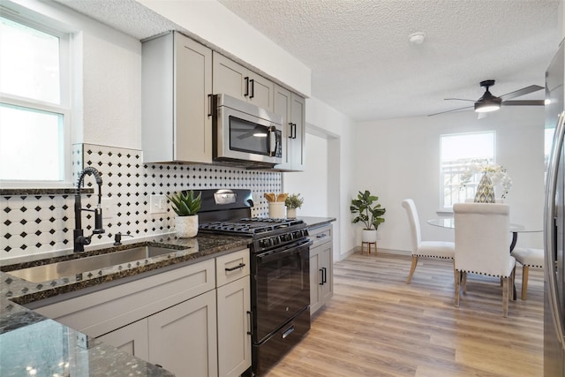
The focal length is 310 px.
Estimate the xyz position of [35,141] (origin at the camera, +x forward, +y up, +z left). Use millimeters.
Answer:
(1624, 245, 1291)

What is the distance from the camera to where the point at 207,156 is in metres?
2.09

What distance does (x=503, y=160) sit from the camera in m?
4.82

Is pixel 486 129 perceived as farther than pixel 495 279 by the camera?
Yes

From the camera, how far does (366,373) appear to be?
2.06m

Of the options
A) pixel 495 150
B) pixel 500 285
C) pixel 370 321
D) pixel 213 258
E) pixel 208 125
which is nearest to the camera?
pixel 213 258

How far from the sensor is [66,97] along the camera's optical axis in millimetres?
1738

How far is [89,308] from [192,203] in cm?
96

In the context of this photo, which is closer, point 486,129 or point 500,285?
point 500,285

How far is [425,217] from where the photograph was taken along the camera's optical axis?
5.44 metres

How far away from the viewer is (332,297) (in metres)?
3.45

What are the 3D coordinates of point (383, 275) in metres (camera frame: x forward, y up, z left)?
(4.31, -1.21, -1.40)

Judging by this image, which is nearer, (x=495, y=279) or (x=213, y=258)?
(x=213, y=258)

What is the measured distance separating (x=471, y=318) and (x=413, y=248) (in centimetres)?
109

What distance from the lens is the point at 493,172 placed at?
3535 millimetres

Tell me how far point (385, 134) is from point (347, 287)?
10.3 feet

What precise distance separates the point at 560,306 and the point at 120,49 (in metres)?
2.71

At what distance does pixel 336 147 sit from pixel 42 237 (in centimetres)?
427

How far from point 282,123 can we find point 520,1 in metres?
1.90

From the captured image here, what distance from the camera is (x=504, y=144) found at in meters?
4.81

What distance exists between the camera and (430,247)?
3781 millimetres

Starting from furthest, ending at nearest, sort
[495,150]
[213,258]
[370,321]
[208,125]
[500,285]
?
[495,150] → [500,285] → [370,321] → [208,125] → [213,258]

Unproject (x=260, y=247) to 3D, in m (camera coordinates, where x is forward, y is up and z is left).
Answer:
(2.02, -0.38, 0.14)
